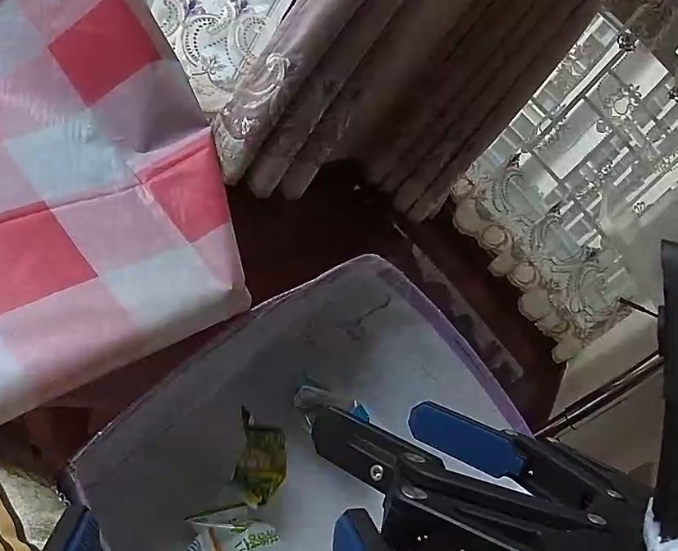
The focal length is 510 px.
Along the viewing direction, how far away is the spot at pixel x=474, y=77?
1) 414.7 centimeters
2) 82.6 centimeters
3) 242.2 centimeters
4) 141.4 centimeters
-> 4
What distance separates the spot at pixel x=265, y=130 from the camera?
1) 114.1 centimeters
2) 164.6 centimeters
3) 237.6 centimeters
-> 1
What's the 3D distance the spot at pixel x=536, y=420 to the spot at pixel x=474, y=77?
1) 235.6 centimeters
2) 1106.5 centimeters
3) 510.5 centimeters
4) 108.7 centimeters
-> 4
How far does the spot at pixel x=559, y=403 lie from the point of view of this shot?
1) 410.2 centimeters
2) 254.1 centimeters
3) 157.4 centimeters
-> 3
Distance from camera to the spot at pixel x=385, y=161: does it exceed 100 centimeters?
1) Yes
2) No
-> 1
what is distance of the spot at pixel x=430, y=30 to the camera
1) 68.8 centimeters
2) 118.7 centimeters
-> 2
